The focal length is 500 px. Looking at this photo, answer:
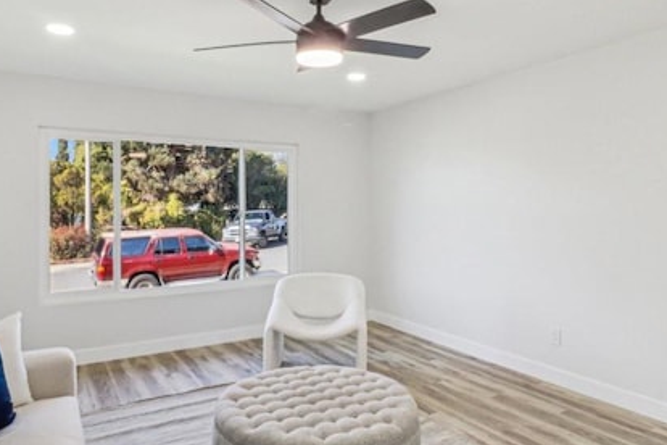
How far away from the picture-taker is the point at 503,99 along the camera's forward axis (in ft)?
14.3

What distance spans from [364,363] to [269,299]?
1.87 metres

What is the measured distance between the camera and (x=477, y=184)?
4.64 meters

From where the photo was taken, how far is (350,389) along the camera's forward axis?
245 cm

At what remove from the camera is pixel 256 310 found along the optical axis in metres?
5.38

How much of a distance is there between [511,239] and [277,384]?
2.65 m

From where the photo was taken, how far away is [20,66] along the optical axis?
4.04 m

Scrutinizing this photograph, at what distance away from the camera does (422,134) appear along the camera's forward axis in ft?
17.2

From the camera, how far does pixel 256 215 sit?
5427 mm

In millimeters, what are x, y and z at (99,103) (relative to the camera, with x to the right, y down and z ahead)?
(-2118, -1070, 4546)

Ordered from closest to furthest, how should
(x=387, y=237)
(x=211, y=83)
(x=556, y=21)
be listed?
1. (x=556, y=21)
2. (x=211, y=83)
3. (x=387, y=237)

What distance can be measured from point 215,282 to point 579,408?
11.4 feet

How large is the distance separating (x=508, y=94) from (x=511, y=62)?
15.4 inches

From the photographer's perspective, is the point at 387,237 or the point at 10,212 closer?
the point at 10,212

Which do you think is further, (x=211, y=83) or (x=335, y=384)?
(x=211, y=83)

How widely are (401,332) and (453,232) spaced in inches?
52.6

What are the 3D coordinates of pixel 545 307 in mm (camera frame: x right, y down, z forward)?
(1719, 687, 4023)

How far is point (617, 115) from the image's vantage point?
3.50 m

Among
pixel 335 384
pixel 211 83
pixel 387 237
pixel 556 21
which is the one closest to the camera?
pixel 335 384

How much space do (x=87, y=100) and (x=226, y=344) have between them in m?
2.66

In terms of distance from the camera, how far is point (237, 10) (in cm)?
291

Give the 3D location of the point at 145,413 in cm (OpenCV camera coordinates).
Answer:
(-127, 130, 341)

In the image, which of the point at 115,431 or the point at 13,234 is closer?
the point at 115,431
